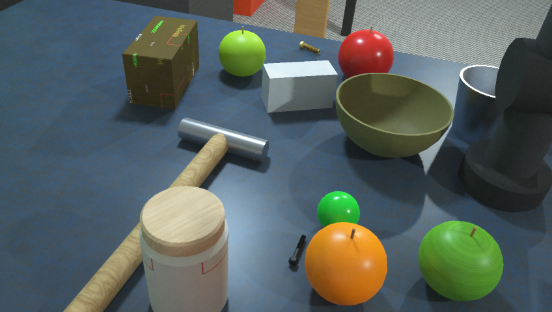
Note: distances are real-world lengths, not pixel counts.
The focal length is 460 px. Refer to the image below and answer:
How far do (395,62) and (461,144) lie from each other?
0.233 metres

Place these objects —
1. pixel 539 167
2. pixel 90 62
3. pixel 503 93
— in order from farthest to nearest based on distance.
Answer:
pixel 90 62
pixel 539 167
pixel 503 93

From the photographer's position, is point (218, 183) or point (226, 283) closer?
point (226, 283)

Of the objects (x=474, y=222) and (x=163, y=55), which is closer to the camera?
(x=474, y=222)

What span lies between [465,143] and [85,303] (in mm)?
489

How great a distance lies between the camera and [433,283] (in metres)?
0.399

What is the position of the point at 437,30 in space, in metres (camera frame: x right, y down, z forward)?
(0.928, -0.722, 2.644)

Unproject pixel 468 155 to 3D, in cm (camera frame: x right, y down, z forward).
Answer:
(22.4, -0.1, 53.6)

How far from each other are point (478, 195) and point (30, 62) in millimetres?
657

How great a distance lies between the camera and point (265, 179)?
0.529m

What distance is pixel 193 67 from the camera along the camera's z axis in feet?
2.285

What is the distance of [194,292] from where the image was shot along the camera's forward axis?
13.62 inches

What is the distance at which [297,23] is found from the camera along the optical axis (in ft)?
7.223

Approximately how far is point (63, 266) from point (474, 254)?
35.9cm

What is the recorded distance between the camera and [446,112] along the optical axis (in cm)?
57.2

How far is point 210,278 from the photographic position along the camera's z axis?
346 mm

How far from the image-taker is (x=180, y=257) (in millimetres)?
322
